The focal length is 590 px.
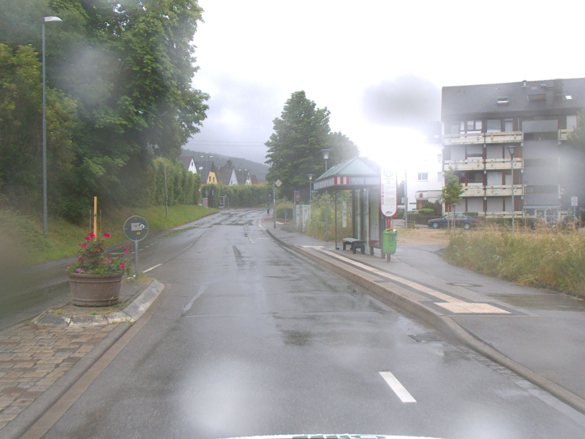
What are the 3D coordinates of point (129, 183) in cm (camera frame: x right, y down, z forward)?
(-973, -204, 3559)

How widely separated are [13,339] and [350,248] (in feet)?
56.9

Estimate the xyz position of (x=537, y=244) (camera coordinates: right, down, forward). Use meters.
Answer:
(5.34, 0.53, 12.74)

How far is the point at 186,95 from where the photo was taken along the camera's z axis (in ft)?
117

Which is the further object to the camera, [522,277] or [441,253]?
[441,253]

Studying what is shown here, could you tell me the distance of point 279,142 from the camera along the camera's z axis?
70.3m

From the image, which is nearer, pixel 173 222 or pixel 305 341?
pixel 305 341

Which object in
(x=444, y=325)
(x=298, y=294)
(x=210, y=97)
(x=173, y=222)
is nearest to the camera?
(x=444, y=325)

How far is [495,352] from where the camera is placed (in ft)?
21.5

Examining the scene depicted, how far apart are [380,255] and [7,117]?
1408 centimetres

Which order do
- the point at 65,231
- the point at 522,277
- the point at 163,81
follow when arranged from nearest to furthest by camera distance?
the point at 522,277 < the point at 65,231 < the point at 163,81

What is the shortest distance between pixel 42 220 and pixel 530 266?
2136cm

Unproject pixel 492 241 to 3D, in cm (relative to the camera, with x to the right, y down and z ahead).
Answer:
(546, 58, 1596)

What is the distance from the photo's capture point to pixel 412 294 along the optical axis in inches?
401

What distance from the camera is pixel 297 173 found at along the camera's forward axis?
222 feet

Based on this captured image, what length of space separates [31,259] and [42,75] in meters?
9.09

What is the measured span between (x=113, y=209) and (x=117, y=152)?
4.71 m

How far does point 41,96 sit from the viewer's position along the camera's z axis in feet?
75.9

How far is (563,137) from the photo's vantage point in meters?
61.2

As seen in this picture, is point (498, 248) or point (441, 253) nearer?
point (498, 248)

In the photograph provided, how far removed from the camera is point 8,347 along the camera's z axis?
6.76 metres

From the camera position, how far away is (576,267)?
11214mm

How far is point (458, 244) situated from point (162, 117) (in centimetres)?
2066
